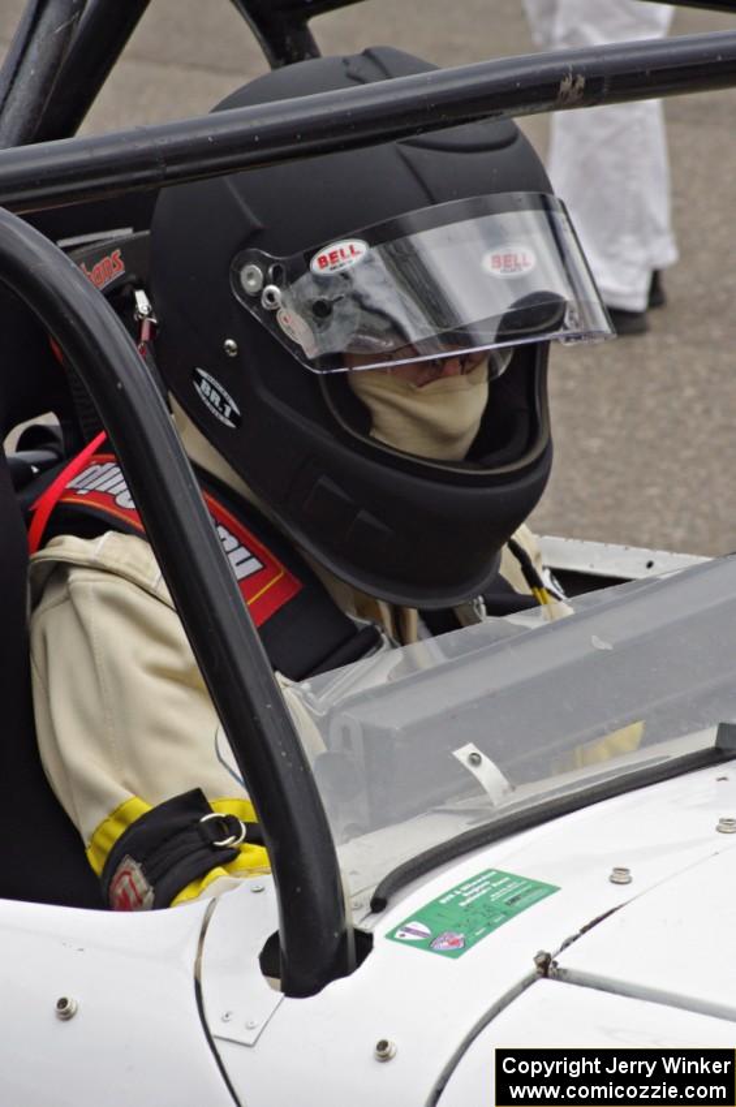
Q1. From this photo, how wide is the black racing helmet seen at <374, 309>?
A1. 0.24 m

Q2. which one is more distant the green tech inspection sticker seen at <469, 912> or the black racing helmet seen at <374, 309>
A2. the black racing helmet

Q3. Give the 3D distance separating the green tech inspection sticker seen at <469, 912> and the driver seen at <305, 459>.
A3. 0.39 m

